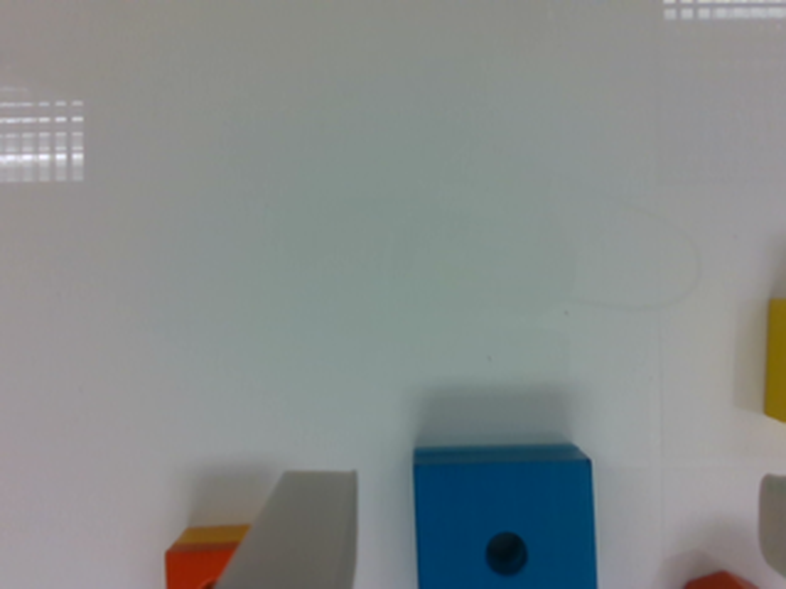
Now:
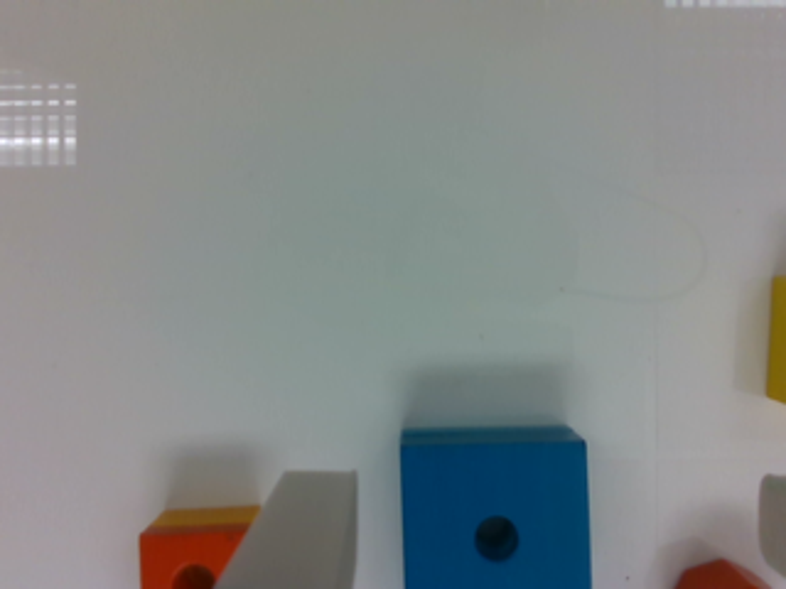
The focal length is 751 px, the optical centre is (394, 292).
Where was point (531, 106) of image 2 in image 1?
[534, 137]
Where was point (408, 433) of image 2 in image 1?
[421, 452]
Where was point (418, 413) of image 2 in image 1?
[429, 432]
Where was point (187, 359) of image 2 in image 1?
[208, 382]
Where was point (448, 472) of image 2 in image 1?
[459, 490]
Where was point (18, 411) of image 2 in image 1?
[46, 434]
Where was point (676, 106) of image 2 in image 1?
[673, 136]
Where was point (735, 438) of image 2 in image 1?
[735, 453]
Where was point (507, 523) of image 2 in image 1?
[516, 539]
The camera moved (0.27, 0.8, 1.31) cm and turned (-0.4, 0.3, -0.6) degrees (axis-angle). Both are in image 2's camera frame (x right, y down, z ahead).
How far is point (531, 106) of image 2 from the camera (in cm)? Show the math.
Same point in image 1: (534, 137)
Lens distortion: small
With the camera's turn undone = (534, 137) rotated by (0.4, -0.3, 0.6) degrees = (532, 133)
Disparity in y = 133 - 106 = 27 px
Pixels from centre = 133 - 292 = -159 px
Depth = (focal length * move down - pixels from centre * move ahead) / disparity = (751 * 0.8 - (-159) * 1.31) / 27 = (600.8 - (-208.29)) / 27 = 809.09 / 27 = 30.0 cm
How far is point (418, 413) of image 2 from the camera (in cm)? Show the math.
Same point in image 1: (429, 432)
Lens distortion: small
With the camera's turn undone = (429, 432) rotated by (0.4, -0.3, 0.6) degrees = (424, 427)
Disparity in y = 427 - 413 = 14 px
Pixels from centre = 427 - 292 = 135 px
Depth = (focal length * move down - pixels from centre * move ahead) / disparity = (751 * 0.8 - 135 * 1.31) / 14 = (600.8 - 176.85) / 14 = 423.95 / 14 = 30.3 cm
